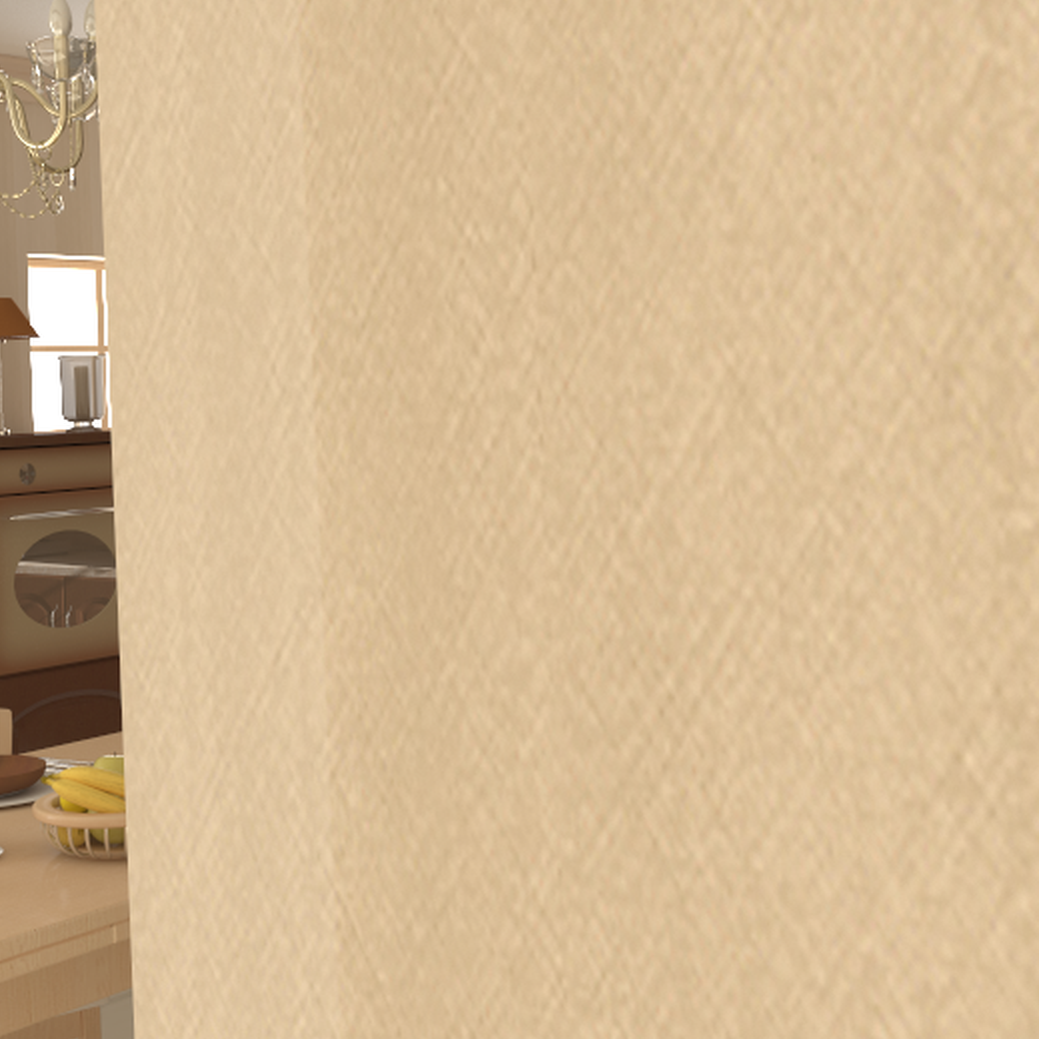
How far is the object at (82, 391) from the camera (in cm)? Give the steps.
Endpoints: (82, 354), (82, 429)
Actual size: about 21.8 cm
Size in the image = 429 - 354 = 75 px
Focal length: about 1770 px
Depth = focal length * actual size / size in the image = 1770 * 21.8 / 75 = 514.5 cm
